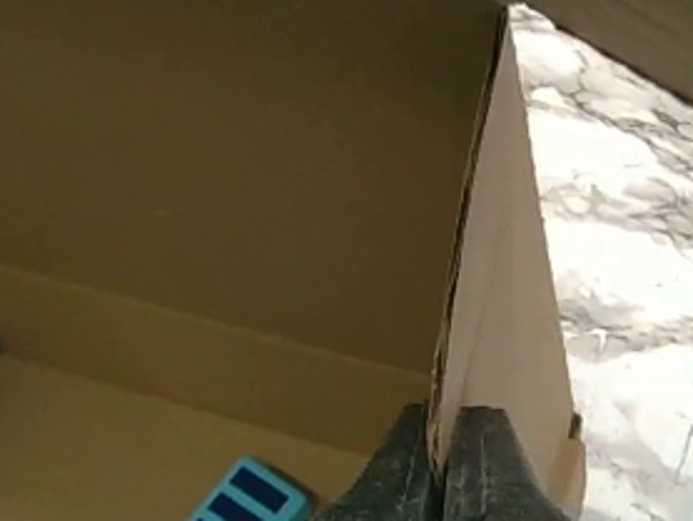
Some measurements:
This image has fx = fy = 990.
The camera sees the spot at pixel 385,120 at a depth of 174 mm.
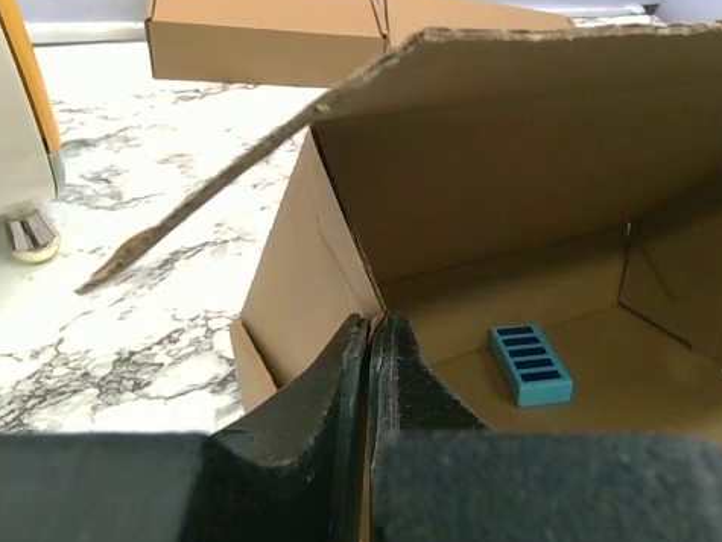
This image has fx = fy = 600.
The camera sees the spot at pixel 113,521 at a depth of 32 mm.
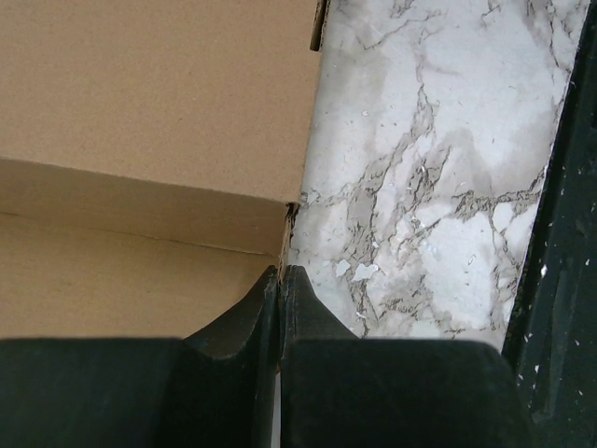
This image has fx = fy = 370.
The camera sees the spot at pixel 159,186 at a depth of 116 mm.
